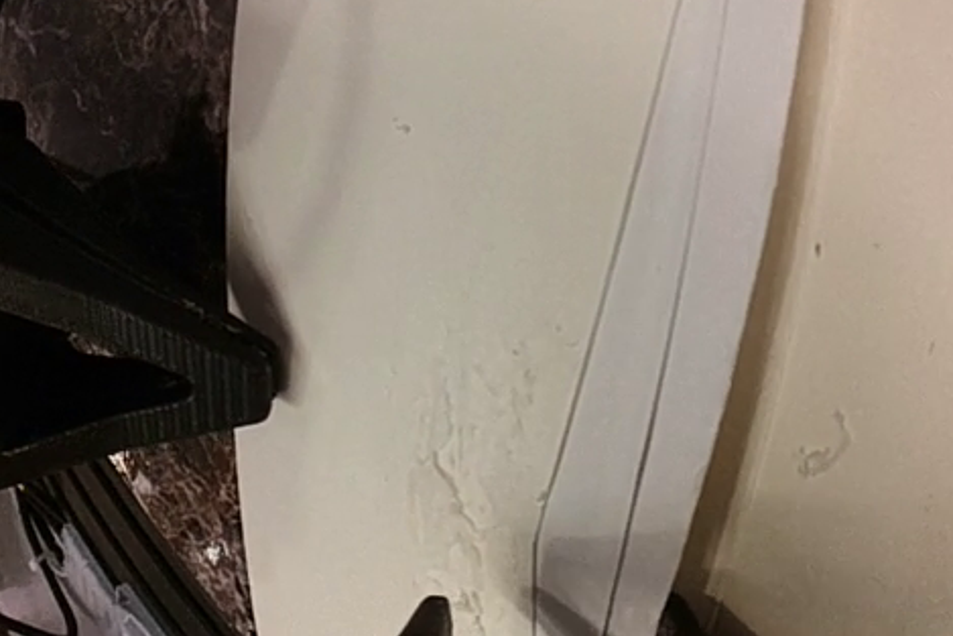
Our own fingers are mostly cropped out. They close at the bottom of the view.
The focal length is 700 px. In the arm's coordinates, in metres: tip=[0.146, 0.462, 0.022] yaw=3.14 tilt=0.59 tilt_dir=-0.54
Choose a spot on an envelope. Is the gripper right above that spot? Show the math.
Envelope: pixel (891, 565)
Where the gripper would land: (574, 602)
Offset right in the picture ≈ 0.045 m
Offset up in the picture ≈ 0.017 m
Picture right, in the arm's axes = (cos(yaw), sin(yaw)) = (cos(3.14), sin(3.14)) = (-1.000, 0.002)
Picture up, in the arm's axes = (-sin(yaw), cos(yaw)) = (-0.002, -1.000)
Move = offset right × picture right + offset up × picture up = 0.045 × (-1.000, 0.002) + 0.017 × (-0.002, -1.000) = (-0.045, -0.017) m
New position = tip + move = (0.146, 0.462) + (-0.045, -0.017) = (0.101, 0.445) m
Distance to move = √((-0.045)² + (-0.017)²) = 0.048 m
Lined up (within 0.02 m)? 0.048 ≥ 0.02, so no
